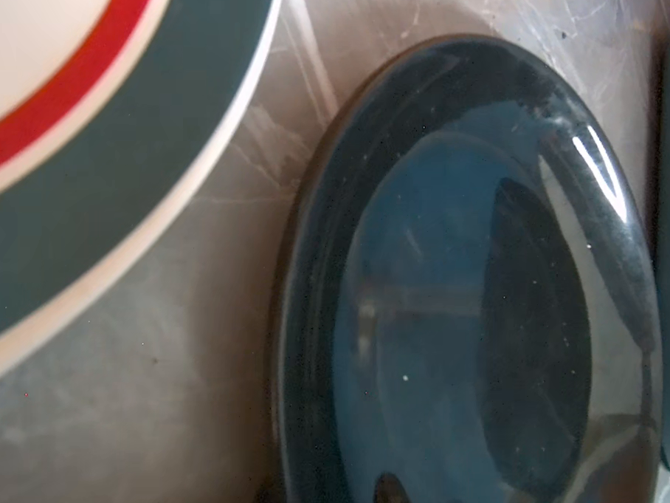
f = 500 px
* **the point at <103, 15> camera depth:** 7.8 centimeters
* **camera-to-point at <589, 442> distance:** 15.7 centimeters
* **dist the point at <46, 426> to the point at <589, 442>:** 14.9 centimeters
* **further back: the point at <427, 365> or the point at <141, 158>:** The point at <427, 365>
